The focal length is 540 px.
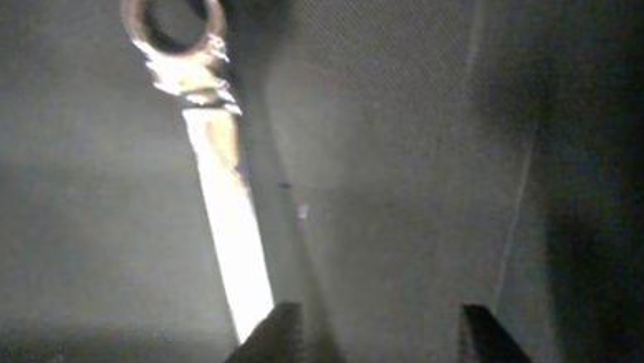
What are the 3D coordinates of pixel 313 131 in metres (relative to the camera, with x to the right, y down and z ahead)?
(-0.002, -0.012, 0.128)

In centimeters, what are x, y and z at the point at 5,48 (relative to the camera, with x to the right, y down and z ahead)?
(-7.1, -3.0, 12.6)

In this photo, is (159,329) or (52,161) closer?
(52,161)

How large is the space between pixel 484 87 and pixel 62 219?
112mm

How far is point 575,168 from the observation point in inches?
4.01

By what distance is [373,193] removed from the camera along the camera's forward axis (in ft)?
0.442

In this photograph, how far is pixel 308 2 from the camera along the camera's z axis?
11.3cm

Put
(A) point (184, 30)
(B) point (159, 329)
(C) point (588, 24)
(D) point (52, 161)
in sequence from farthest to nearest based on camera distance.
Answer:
(B) point (159, 329), (D) point (52, 161), (A) point (184, 30), (C) point (588, 24)

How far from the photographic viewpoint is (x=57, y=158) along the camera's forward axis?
139 millimetres

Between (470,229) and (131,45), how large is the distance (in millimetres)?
93

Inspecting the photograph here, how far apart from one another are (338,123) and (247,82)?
23mm

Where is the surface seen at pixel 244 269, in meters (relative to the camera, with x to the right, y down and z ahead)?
(-0.019, 0.022, 0.142)

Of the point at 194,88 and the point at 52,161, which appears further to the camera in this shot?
the point at 52,161

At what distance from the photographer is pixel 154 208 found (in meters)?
0.144

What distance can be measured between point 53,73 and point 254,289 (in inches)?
2.78

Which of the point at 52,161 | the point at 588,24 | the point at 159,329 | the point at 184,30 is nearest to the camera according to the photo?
the point at 588,24

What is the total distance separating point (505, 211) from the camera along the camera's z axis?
13.4 cm

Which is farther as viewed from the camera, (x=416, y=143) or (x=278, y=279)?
(x=278, y=279)

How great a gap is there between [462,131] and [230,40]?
2.24 inches

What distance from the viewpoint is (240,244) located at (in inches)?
5.44

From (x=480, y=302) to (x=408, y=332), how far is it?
0.023m

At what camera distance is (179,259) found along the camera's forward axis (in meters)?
0.151

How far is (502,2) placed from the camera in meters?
0.109
